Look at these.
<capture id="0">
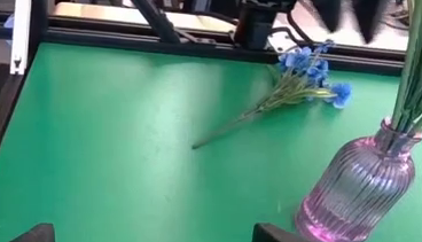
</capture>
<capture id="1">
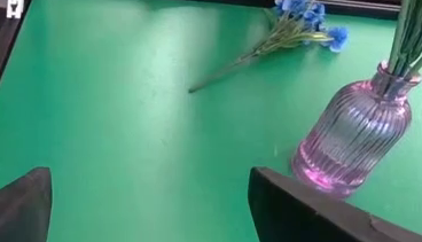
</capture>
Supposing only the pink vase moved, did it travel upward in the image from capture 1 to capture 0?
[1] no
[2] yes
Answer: 1
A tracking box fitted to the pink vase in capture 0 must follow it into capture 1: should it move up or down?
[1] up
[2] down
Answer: 1
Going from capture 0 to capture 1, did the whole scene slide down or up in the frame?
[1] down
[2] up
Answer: 2
